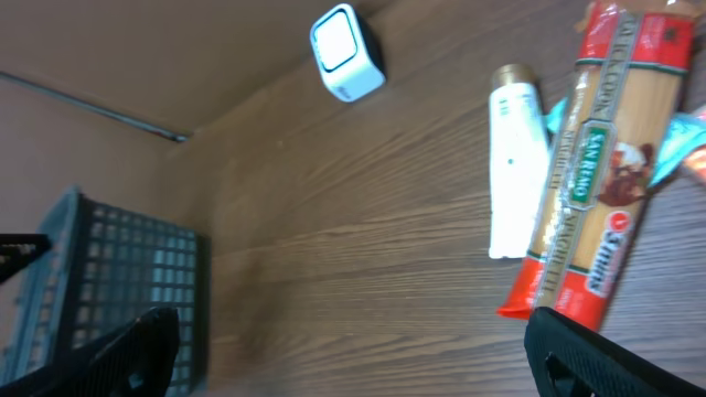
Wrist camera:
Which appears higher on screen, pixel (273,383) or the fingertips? the fingertips
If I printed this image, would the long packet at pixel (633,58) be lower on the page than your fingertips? no
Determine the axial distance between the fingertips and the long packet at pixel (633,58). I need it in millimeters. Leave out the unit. 252
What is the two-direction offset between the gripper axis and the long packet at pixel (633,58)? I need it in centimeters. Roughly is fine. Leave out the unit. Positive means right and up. 24, 5
